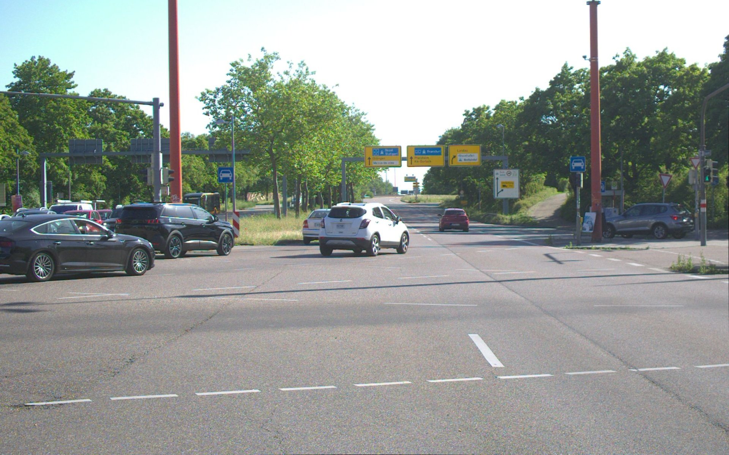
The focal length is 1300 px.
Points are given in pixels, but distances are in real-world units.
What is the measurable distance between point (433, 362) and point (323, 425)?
12.2ft

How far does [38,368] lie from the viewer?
12502 mm

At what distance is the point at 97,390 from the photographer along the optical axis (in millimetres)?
11127

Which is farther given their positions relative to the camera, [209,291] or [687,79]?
[687,79]

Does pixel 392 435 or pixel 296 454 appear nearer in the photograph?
pixel 296 454

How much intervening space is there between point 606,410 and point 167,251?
28371 millimetres

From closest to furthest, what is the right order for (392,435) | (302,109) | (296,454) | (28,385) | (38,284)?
(296,454)
(392,435)
(28,385)
(38,284)
(302,109)

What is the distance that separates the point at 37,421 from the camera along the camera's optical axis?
9574 mm

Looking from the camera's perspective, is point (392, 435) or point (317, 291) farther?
point (317, 291)

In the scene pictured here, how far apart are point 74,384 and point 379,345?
4008 mm

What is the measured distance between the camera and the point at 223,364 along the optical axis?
12.8 metres

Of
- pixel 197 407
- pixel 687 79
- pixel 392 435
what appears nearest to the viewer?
pixel 392 435

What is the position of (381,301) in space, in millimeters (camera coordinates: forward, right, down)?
(20671, 303, 1237)

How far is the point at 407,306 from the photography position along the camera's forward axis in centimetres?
1988

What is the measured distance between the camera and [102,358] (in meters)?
13.2

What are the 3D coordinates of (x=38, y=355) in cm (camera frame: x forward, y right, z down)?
(1339, -333, 135)

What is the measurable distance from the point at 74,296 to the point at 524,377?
37.9 feet

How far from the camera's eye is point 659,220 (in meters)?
59.9

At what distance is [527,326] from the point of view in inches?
658

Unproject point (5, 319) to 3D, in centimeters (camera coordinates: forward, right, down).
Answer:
(1763, -483, 130)

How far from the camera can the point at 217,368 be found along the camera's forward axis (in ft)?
41.0

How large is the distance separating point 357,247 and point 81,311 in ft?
67.6

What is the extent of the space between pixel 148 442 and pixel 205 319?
895 centimetres
